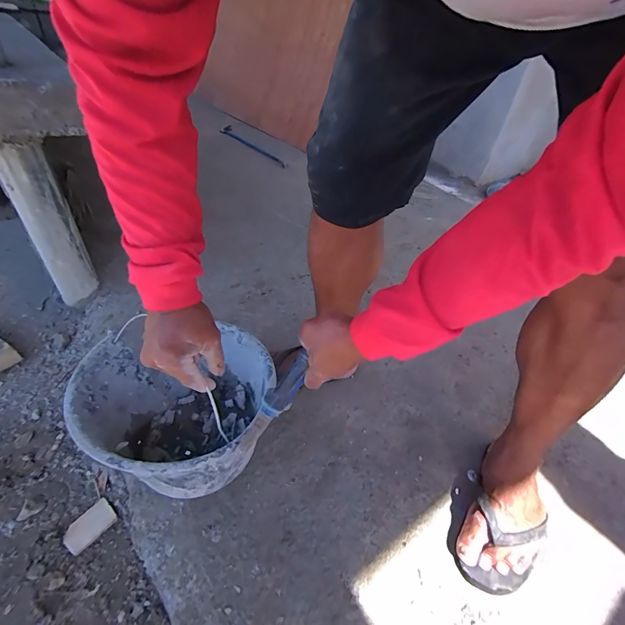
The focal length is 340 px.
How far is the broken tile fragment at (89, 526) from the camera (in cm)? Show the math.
Edge pixels: (65, 547), (111, 506)
Actual size ~ 9.5 cm
Apparent size = sqrt((111 - 65)**2 + (547 - 506)**2) = 62 px
Distance from the camera = focal length * actual size / apparent size = 340 * 9.5 / 62 = 52.1 cm
